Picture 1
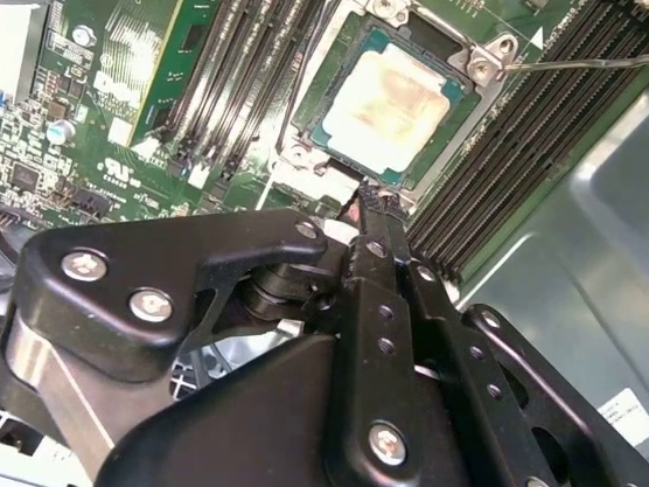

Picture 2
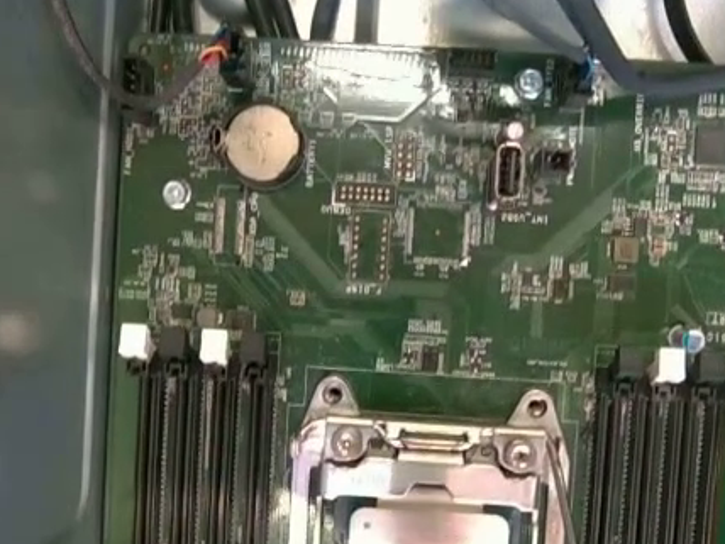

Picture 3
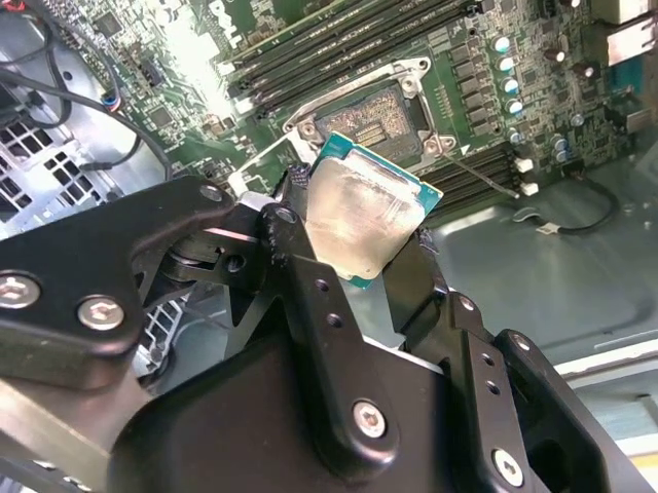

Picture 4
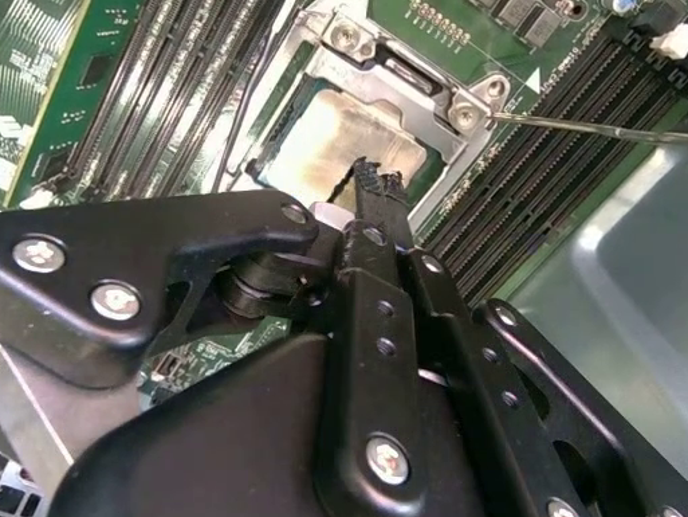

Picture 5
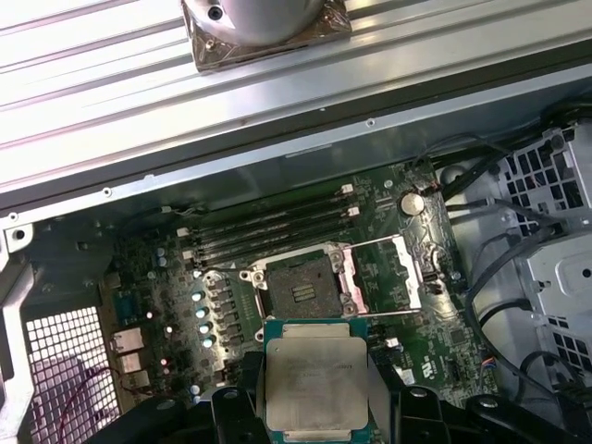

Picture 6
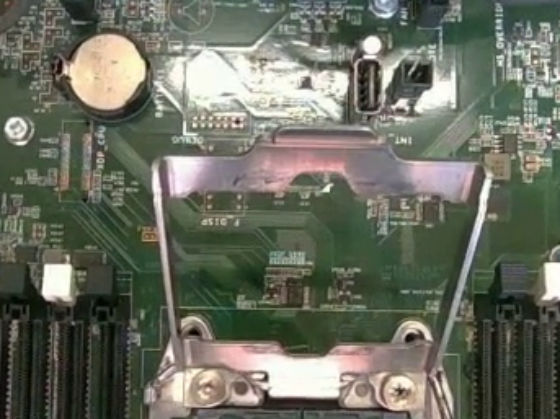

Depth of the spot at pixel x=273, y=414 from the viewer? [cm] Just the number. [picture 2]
18.3
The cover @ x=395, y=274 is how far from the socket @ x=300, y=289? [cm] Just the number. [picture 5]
8.6
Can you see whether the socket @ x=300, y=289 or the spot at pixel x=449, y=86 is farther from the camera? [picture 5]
socket @ x=300, y=289
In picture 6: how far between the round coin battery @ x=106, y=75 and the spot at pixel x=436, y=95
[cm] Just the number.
8.5
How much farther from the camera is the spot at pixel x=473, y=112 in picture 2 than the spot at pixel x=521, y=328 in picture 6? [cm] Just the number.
2.6
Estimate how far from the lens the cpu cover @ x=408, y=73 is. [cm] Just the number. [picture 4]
16.4
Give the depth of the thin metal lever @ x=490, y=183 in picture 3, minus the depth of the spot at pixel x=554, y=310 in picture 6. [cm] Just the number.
13.6
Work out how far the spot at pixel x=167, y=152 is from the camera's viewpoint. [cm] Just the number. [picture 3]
28.7
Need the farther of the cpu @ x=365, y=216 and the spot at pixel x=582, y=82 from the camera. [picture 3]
spot at pixel x=582, y=82
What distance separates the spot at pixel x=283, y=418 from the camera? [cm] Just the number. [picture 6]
15.4
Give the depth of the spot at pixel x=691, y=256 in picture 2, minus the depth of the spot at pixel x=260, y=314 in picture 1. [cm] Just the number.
7.2
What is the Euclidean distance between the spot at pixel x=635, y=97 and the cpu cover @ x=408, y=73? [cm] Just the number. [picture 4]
7.6
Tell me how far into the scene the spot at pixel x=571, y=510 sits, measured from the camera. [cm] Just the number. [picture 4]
7.0
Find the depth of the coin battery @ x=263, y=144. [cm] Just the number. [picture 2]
18.2
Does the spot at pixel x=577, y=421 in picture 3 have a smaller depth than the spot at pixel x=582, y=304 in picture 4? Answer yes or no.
Yes
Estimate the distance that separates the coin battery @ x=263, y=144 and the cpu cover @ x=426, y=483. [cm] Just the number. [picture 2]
9.9
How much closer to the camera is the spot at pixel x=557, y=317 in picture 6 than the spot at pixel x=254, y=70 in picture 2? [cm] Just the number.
3.4
